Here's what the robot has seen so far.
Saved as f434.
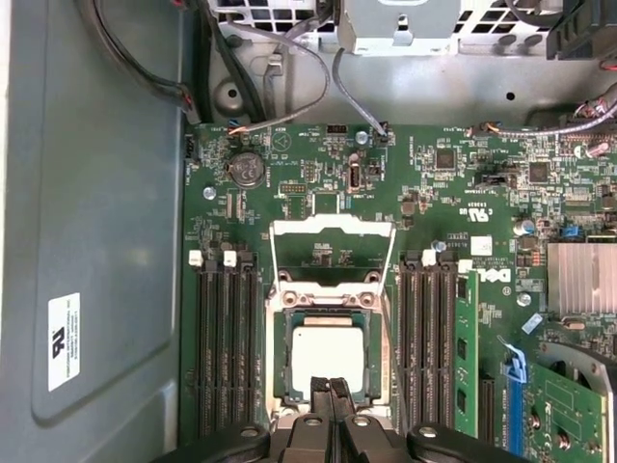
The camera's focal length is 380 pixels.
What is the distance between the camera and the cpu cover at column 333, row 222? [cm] 18.0 centimeters
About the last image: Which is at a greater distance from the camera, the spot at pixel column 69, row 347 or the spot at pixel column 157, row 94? The spot at pixel column 157, row 94
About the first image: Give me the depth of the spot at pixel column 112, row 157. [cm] 16.0 centimeters
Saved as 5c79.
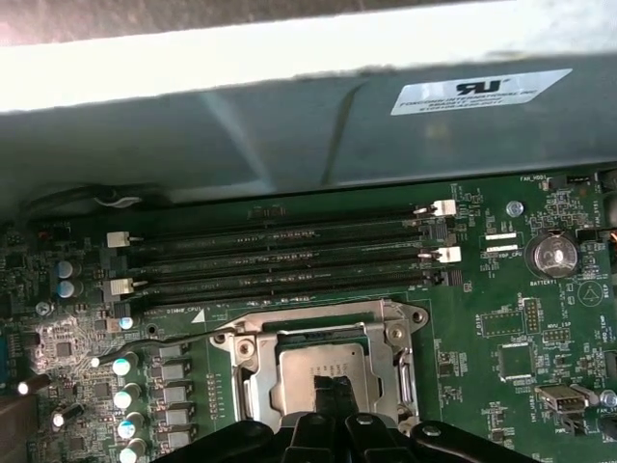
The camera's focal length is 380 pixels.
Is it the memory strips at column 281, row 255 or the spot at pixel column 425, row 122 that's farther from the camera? The memory strips at column 281, row 255
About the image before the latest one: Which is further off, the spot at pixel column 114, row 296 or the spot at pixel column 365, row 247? The spot at pixel column 365, row 247
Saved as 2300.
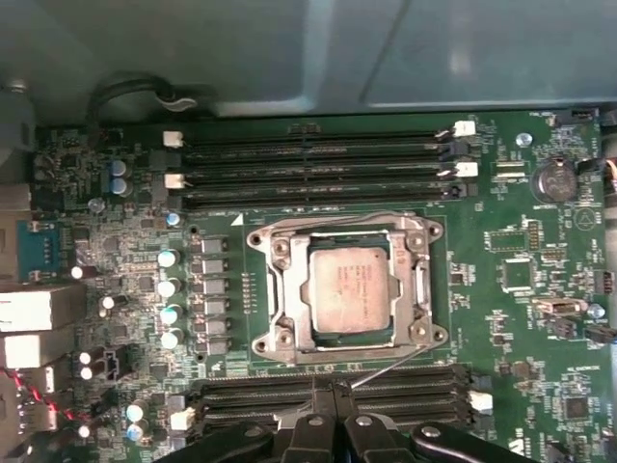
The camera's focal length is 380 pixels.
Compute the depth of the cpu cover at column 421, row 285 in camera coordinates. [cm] 19.6 centimeters
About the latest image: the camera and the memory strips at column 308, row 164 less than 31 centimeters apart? Yep
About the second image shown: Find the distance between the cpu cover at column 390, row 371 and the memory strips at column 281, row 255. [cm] 7.3 centimeters
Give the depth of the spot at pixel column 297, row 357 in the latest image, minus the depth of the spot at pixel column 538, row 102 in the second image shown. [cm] 11.5 centimeters
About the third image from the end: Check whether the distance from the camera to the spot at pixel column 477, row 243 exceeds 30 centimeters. Nope
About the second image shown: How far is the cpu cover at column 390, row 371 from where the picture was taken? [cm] 17.3 centimeters
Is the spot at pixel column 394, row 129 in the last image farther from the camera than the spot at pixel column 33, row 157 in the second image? Yep
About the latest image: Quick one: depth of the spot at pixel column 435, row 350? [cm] 20.3 centimeters
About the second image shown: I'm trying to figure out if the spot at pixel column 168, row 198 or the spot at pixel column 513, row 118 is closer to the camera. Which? The spot at pixel column 513, row 118
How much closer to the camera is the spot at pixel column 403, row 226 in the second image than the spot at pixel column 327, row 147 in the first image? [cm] 5.9 centimeters
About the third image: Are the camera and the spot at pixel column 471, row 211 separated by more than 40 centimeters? Nope
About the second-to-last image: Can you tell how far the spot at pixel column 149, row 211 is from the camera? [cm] 18.2 centimeters
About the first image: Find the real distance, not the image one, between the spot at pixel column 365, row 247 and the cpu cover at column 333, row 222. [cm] 6.2 centimeters
